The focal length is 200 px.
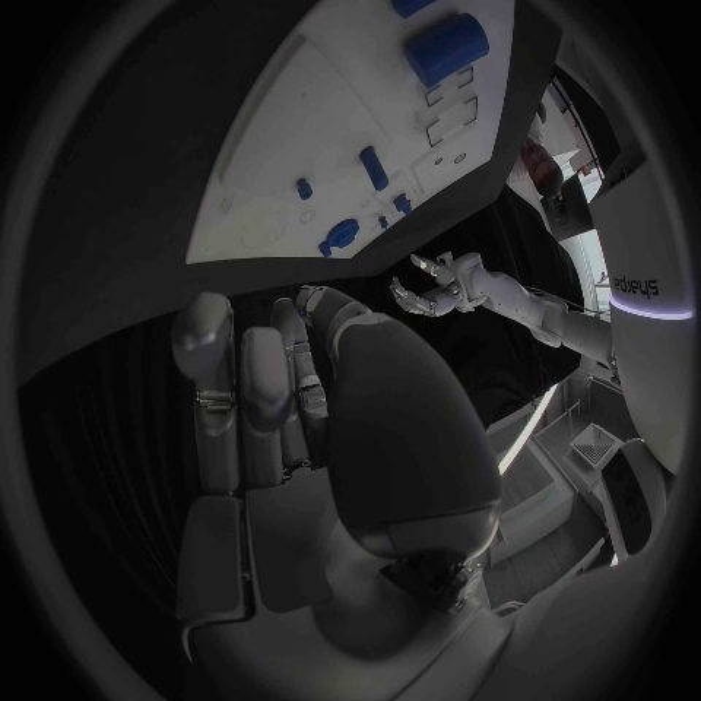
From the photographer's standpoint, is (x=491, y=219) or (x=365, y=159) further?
(x=491, y=219)

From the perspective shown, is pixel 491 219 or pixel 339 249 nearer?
pixel 339 249

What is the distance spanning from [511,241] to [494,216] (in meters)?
0.19

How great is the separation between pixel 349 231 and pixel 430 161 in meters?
0.16

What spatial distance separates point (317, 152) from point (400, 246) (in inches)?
21.22

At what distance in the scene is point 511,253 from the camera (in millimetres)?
1025

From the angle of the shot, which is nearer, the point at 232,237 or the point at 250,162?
the point at 250,162

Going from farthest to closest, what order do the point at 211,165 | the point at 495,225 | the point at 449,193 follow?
the point at 495,225 → the point at 449,193 → the point at 211,165

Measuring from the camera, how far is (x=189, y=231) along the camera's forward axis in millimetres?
151

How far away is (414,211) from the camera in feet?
1.30

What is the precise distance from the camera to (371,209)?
30.8cm

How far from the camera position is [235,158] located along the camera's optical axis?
103mm

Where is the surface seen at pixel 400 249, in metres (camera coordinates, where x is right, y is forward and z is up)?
(0.197, 0.646, 0.284)

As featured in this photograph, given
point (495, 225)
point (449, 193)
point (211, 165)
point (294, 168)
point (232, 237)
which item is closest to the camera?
point (211, 165)

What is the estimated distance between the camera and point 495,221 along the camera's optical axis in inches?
40.11

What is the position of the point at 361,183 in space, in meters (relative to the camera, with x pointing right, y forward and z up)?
(0.021, 0.221, 0.173)

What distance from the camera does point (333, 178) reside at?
0.18 metres

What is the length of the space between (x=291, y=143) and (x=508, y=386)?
1.56 meters

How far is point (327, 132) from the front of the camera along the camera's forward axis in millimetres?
124

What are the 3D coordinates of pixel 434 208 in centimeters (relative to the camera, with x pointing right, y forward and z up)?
(22.7, 42.1, 28.7)

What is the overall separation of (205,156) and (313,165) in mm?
96

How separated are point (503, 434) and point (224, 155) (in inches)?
120.91

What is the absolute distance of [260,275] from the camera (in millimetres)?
329
